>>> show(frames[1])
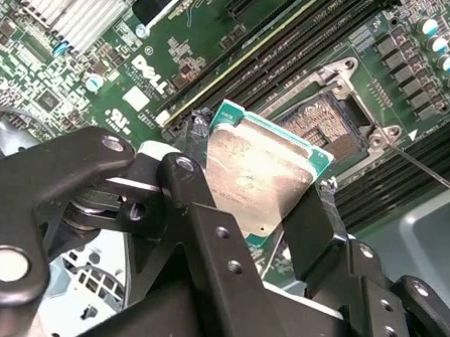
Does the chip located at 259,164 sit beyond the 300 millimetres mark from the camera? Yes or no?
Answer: no
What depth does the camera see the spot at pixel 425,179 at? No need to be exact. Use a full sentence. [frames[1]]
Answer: The spot at pixel 425,179 sits 276 millimetres from the camera.
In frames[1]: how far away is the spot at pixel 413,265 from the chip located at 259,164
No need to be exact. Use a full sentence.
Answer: As the crow flies, the chip located at 259,164 to the spot at pixel 413,265 is 168 millimetres.
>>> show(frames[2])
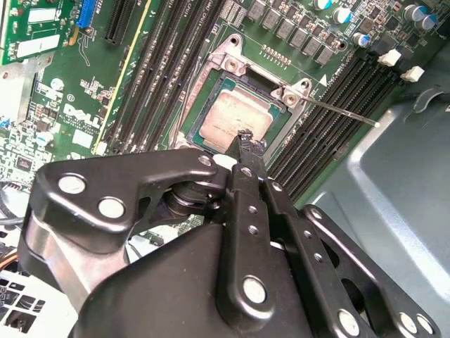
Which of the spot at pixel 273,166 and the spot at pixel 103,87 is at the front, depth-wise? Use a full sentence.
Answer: Looking at the spot at pixel 273,166 and the spot at pixel 103,87, what sits nearer the lens is the spot at pixel 103,87.
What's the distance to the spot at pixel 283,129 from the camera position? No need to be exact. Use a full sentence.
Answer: The z-distance from the camera to the spot at pixel 283,129 is 207 millimetres.
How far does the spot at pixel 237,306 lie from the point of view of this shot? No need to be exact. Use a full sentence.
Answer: By my estimate, the spot at pixel 237,306 is 58 millimetres from the camera.
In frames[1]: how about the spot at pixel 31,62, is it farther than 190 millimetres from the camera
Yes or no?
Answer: yes
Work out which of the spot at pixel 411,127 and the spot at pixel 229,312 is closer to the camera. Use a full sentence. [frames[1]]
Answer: Comparing the spot at pixel 411,127 with the spot at pixel 229,312, the nearer to the camera is the spot at pixel 229,312.
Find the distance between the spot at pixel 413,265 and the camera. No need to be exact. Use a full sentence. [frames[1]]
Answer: The image puts the spot at pixel 413,265 at a depth of 256 millimetres.
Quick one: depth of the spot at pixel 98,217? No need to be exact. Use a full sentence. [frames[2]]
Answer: The spot at pixel 98,217 lies at roughly 65 millimetres from the camera.
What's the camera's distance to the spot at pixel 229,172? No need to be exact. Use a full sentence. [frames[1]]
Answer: From where the picture was taken, the spot at pixel 229,172 is about 149 millimetres away.
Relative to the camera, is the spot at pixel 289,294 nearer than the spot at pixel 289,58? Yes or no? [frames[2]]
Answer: yes
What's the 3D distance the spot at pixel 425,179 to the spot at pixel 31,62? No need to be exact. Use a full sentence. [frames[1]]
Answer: In the real scene, the spot at pixel 425,179 and the spot at pixel 31,62 are separated by 270 millimetres, point to point.
